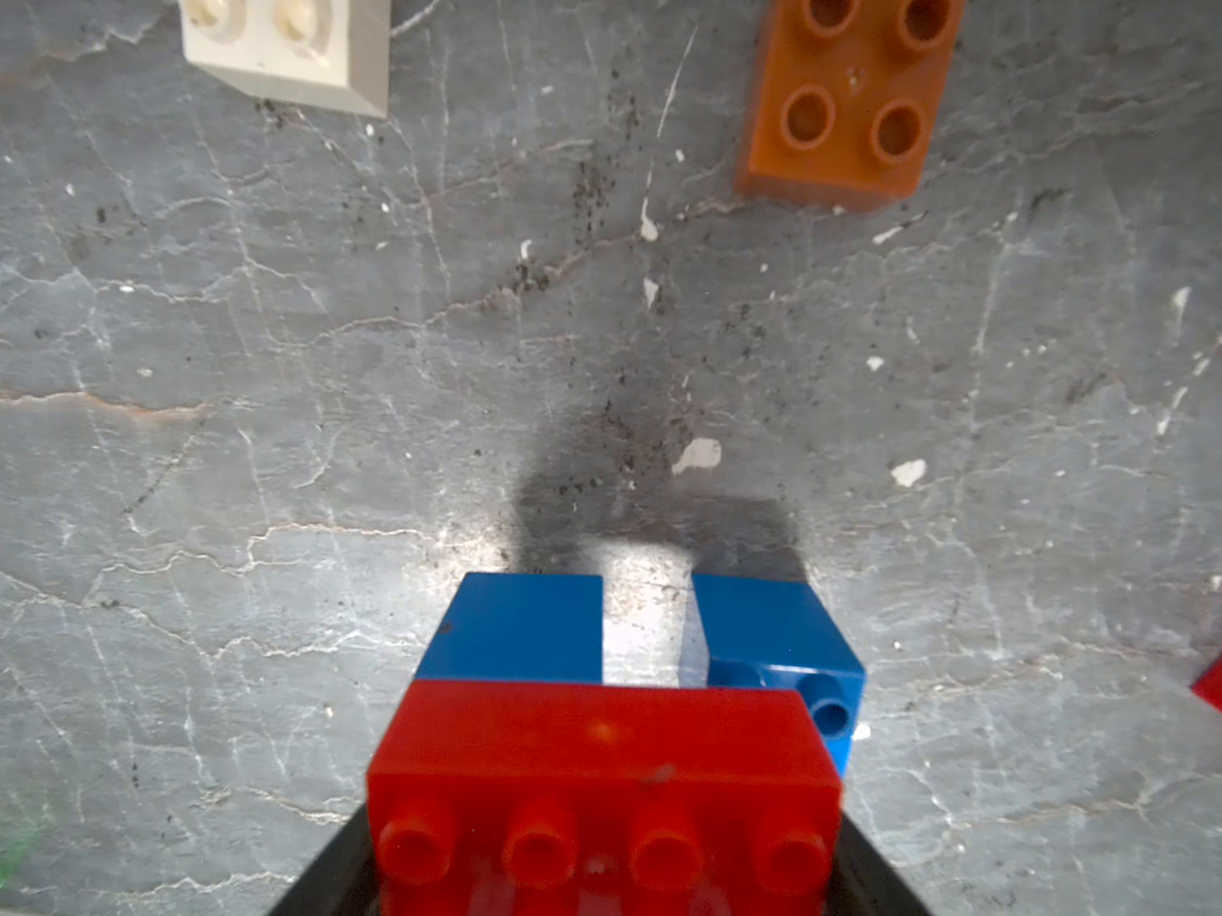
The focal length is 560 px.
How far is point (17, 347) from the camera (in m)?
0.141
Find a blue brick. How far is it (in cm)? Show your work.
Pixel: (774, 640)
Edges: (696, 593), (859, 703)
Size in the image = sqrt((859 - 696)**2 + (703 - 593)**2) = 197 px
Physical size ~ 4.1 cm
Depth = focal length * physical size / size in the image = 560 * 4.1 / 197 = 11.7 cm
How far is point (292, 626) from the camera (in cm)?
15.9
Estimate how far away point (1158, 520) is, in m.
0.137
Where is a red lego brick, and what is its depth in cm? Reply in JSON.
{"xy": [587, 818], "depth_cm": 7.5}
